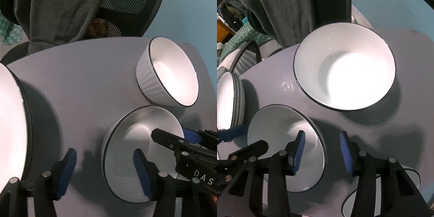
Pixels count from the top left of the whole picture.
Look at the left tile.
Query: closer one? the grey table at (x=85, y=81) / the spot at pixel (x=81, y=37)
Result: the grey table at (x=85, y=81)
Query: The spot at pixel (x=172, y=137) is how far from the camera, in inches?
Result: 4.3in
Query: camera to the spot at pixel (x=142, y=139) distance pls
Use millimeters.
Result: 161mm
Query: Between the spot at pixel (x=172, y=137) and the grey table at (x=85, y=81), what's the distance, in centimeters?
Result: 12.4cm
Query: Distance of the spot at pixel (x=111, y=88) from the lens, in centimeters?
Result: 16.4cm
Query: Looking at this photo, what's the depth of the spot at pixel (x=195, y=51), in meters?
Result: 0.293m
